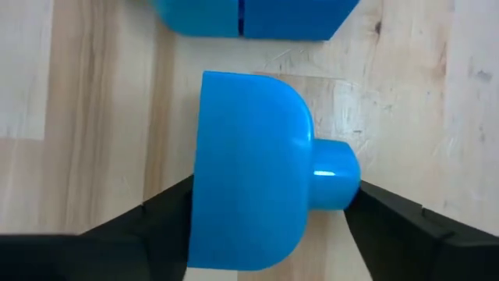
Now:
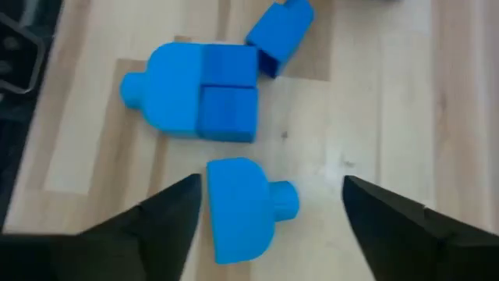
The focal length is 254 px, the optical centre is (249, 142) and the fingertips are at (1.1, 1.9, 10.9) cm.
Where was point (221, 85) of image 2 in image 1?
out of view
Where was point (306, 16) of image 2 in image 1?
out of view
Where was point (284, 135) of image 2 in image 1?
[378, 27]
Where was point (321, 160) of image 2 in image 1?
[437, 71]
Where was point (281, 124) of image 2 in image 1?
[375, 7]
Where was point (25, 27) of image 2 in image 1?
out of view
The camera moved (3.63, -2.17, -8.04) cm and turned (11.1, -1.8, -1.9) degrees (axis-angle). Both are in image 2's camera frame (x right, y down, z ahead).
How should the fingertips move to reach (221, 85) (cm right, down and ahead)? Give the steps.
Same point in image 1: out of view, so can't triangulate
Depth ~ 17.3 cm
Right of the camera = (x - centre x) * depth / focal length = (221 - 249) * 17.3 / 254 = -1.9 cm
Down from the camera = (y - centre y) * depth / focal length = (85 - 142) * 17.3 / 254 = -3.9 cm
Offset = (right, down, depth) - fingertips = (-1.9, -3.9, 17.3) - (1.1, 1.9, 10.9) = (-3.0, -5.8, 6.4) cm
Is that point where the fingertips would close? no
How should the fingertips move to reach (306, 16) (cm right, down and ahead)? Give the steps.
Same point in image 1: out of view, so can't triangulate
Depth ~ 18.8 cm
Right of the camera = (x - centre x) * depth / focal length = (306 - 249) * 18.8 / 254 = 4.2 cm
Down from the camera = (y - centre y) * depth / focal length = (16 - 142) * 18.8 / 254 = -9.3 cm
Offset = (right, down, depth) - fingertips = (4.2, -9.3, 18.8) - (1.1, 1.9, 10.9) = (3.1, -11.2, 7.9) cm
Is that point where the fingertips would close? no
